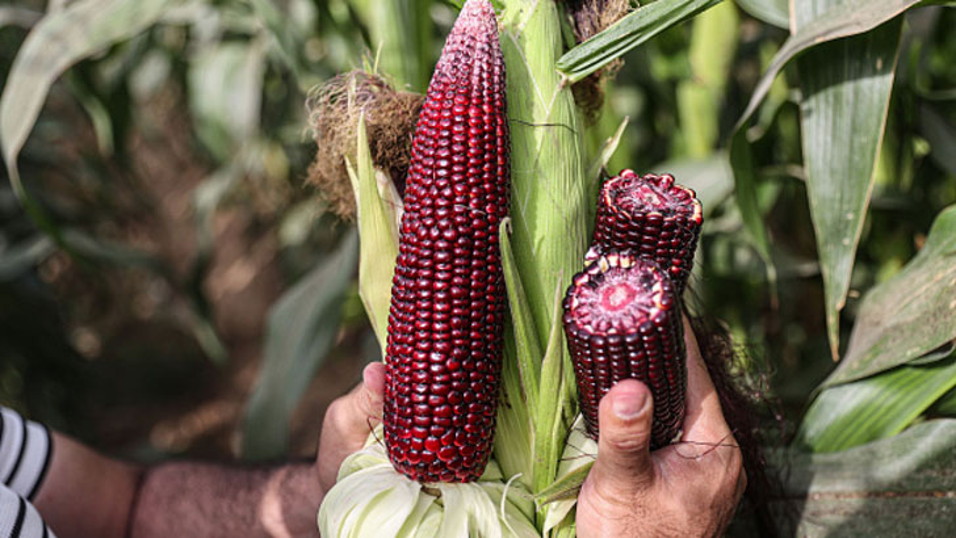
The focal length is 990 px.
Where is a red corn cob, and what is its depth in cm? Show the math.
Location: (627, 337)
Opposite edges: (603, 256), (658, 445)
Span in the image = √((658 − 603)² + (445 − 256)²) = 197 px
Actual span ≈ 7.8 cm
Depth = focal length × actual span ÷ span in the image = 990 × 7.8 ÷ 197 = 39.2 cm
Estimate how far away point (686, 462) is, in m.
0.429
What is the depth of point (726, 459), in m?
0.436
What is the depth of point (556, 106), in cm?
43.3
